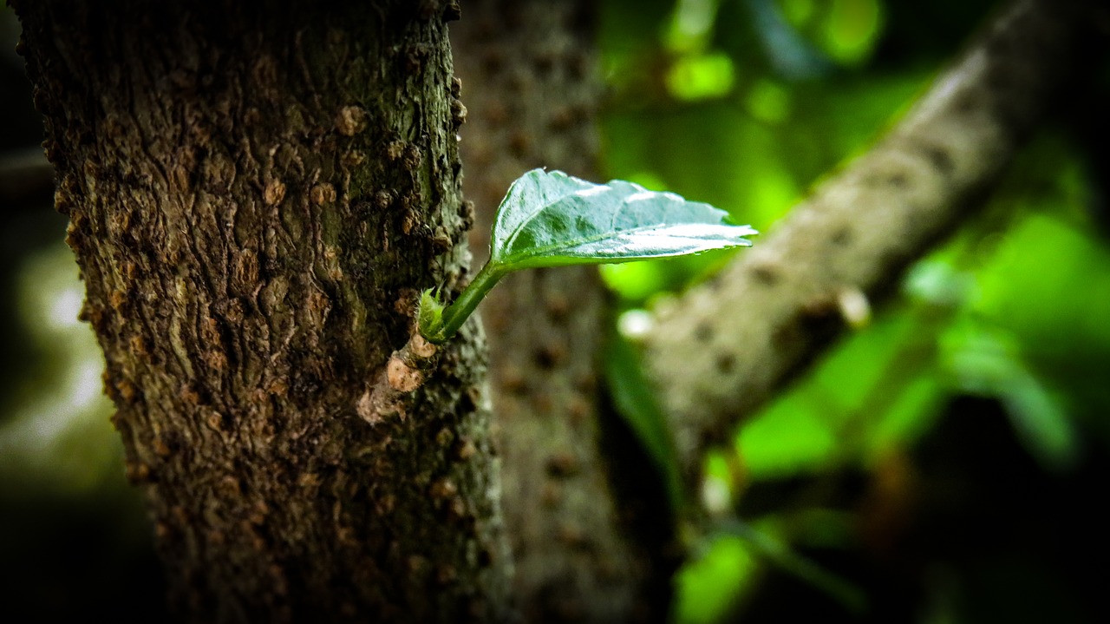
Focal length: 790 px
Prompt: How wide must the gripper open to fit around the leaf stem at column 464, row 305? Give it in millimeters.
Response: 3 millimetres

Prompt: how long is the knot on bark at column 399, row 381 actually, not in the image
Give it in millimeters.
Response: 15 millimetres

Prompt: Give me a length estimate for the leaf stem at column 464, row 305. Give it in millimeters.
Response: 14 millimetres

